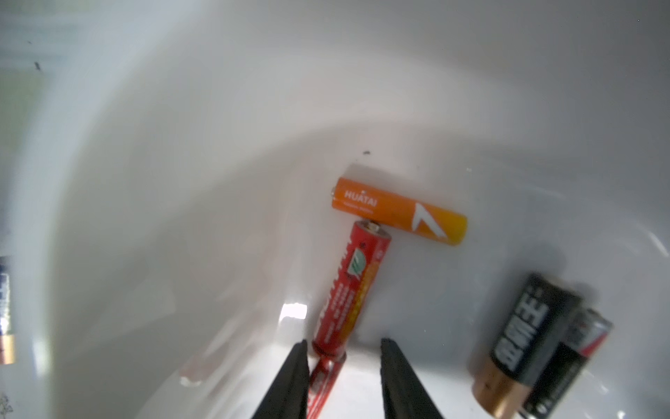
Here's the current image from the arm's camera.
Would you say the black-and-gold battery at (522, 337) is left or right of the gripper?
right
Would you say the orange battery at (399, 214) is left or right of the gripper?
right
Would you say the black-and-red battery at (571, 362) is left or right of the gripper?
right
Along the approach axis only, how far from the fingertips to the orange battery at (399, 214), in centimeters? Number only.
1.1
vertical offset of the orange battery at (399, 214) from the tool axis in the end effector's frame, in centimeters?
5.2 up
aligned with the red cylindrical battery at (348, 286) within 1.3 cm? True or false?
false
